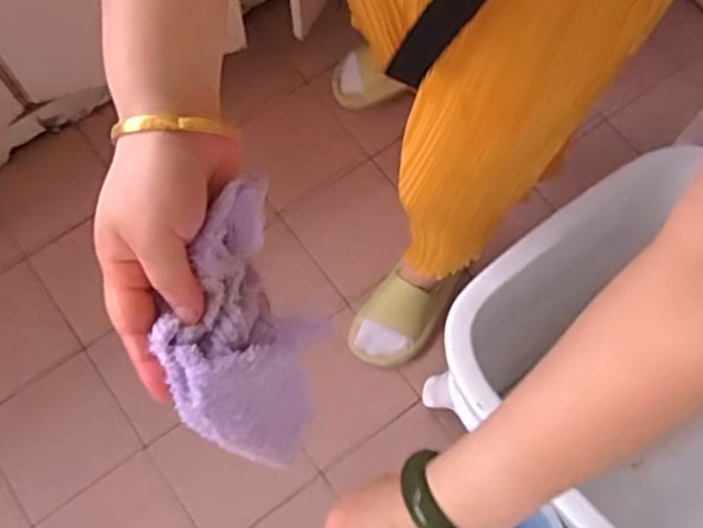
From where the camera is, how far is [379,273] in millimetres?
1249

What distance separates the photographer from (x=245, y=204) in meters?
0.377

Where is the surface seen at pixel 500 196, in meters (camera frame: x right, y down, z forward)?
(0.160, -0.072, 0.787)

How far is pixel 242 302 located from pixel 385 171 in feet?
3.177

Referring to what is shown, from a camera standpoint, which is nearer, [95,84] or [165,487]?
[165,487]

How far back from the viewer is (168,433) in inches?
45.44

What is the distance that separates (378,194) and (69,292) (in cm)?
56.3

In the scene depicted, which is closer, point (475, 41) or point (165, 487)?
point (475, 41)

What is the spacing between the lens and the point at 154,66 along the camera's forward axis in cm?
35.2

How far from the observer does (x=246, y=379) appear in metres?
0.379

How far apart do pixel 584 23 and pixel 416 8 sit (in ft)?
0.404

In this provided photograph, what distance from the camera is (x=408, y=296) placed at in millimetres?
1167

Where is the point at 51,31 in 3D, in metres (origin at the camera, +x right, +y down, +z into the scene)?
(-0.463, -0.359, 1.127)

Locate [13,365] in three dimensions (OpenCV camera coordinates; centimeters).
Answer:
(-55.2, 16.5, 119.2)

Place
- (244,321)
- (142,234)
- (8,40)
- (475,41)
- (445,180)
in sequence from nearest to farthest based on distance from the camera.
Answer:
(142,234)
(244,321)
(475,41)
(445,180)
(8,40)

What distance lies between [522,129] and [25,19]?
80.9cm

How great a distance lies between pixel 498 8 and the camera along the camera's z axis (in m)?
0.516

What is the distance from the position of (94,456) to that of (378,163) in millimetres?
690

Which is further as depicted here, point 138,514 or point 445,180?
point 138,514

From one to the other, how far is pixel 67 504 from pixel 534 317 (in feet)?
2.448

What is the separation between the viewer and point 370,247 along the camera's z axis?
1.275 metres

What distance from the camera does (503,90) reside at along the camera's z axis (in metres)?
0.596

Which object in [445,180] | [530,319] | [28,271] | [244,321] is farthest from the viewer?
[28,271]
